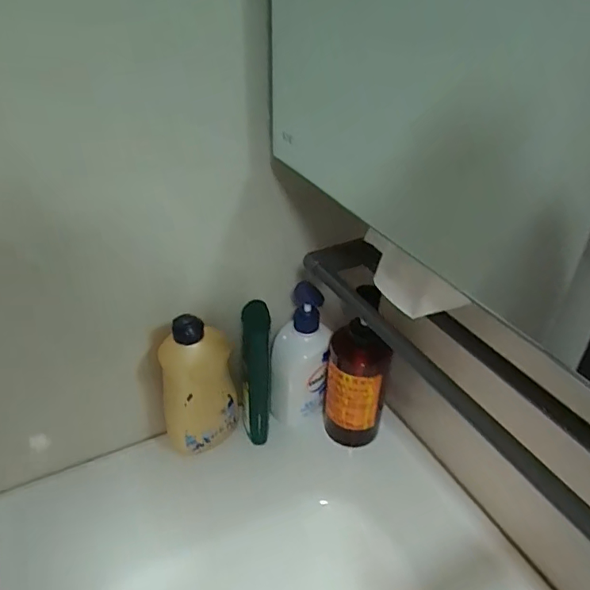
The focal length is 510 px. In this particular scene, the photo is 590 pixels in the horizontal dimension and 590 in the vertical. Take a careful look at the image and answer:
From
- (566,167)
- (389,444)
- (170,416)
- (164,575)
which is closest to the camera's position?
(164,575)

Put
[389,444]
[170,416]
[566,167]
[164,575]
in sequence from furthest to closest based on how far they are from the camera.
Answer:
[566,167], [389,444], [170,416], [164,575]

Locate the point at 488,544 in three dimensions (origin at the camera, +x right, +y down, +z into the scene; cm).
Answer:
(20.5, 26.4, 53.7)

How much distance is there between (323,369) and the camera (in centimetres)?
62.8

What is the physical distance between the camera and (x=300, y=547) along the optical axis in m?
0.540

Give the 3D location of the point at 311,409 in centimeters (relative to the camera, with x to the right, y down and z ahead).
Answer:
(2.1, 14.8, 65.5)

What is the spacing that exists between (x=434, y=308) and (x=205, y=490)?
370 millimetres

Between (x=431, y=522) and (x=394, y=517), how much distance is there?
0.129ft

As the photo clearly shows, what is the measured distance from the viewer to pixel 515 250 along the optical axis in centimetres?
85.8

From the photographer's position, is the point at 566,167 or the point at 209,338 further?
the point at 566,167

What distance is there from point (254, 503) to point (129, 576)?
0.145m

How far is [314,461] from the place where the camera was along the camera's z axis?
623 mm

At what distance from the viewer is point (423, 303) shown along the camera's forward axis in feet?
1.221

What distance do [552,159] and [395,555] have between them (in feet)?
1.997

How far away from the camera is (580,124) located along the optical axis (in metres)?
0.760

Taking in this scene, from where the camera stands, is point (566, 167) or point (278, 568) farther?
point (566, 167)

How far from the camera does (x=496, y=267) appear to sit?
0.868 meters

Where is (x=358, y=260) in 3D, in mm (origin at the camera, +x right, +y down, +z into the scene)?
(66, -36, 526)

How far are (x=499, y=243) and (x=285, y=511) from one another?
54.8cm

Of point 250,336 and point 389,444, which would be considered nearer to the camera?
point 250,336

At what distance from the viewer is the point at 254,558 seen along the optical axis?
0.530 m

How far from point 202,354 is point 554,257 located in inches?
26.27

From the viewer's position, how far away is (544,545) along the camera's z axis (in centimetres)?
59.6
